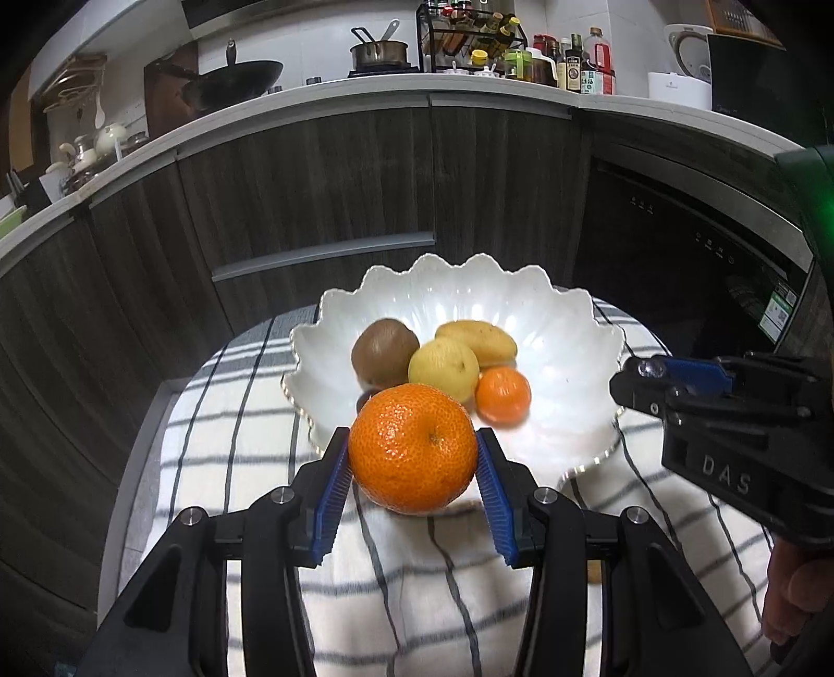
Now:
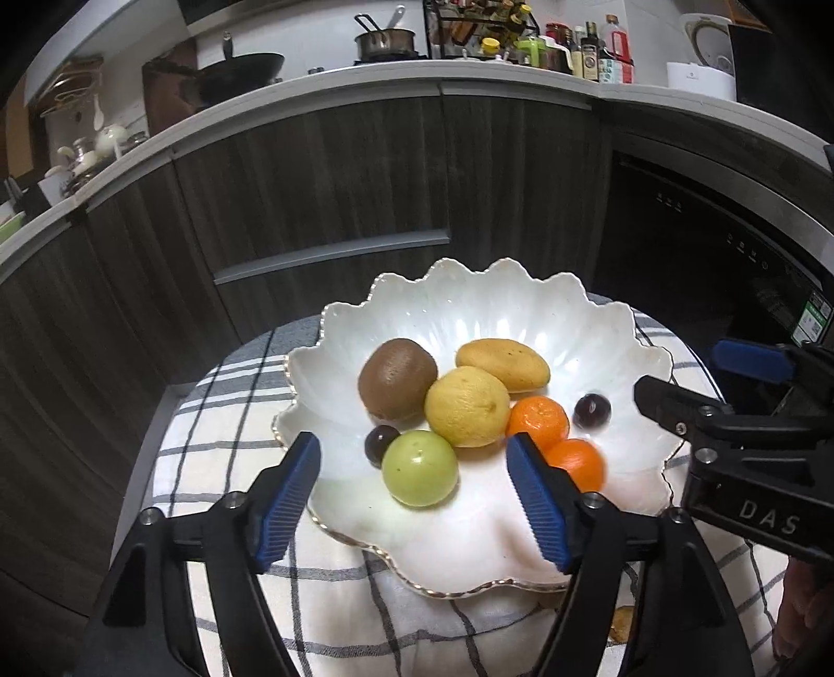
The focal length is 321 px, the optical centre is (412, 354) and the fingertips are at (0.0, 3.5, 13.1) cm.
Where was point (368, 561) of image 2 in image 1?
[359, 502]
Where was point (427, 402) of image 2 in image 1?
[409, 367]
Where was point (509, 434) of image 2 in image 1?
[477, 396]
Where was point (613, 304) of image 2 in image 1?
[573, 290]
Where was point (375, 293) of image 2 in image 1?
[366, 282]
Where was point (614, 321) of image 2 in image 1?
[575, 304]
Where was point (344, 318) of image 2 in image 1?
[339, 303]
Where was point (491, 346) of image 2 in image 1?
[466, 325]
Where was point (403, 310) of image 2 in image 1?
[390, 296]
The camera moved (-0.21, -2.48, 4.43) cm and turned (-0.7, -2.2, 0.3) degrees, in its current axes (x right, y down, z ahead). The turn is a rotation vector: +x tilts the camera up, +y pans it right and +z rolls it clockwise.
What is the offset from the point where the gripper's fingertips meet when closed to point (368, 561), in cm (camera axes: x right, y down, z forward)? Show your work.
Same point in image 1: (359, 502)
Lens distortion: too large to triangulate
Estimated depth ≈ 16.6 cm
Right of the camera ≈ -2.7 cm
Down from the camera ≈ 12.7 cm
From the fingertips = (right, down, depth) - fingertips = (-2.7, 12.7, 16.6) - (0.0, 3.5, 13.1) = (-2.7, 9.2, 3.5) cm
If I closed now, would that point be between the fingertips? no
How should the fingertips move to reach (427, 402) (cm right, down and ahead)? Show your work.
Same point in image 1: (409, 367)
Lens distortion: small
With the camera's turn undone = (409, 367) rotated by (0.7, 2.2, -0.3) degrees = (421, 363)
Disparity in y = 363 - 402 = -39 px
Pixels from centre = 363 - 354 = 9 px
Depth = (focal length · move down - pixels from centre · move ahead) / disparity = (321 · (-2.48) - 9 · 4.43) / (-39) = (-796.08 - 39.87) / (-39) = -835.95 / (-39) = 21.4 cm
Right of the camera = (x - centre x) · depth / focal length = (427 - 412) · 21.4 / 321 = 1.0 cm
Down from the camera = (y - centre y) · depth / focal length = (402 - 354) · 21.4 / 321 = 3.2 cm
From the fingertips = (right, down, depth) - fingertips = (1.0, 3.2, 21.4) - (0.0, 3.5, 13.1) = (1.0, -0.3, 8.3) cm
If I closed now, would that point be between the fingertips? no
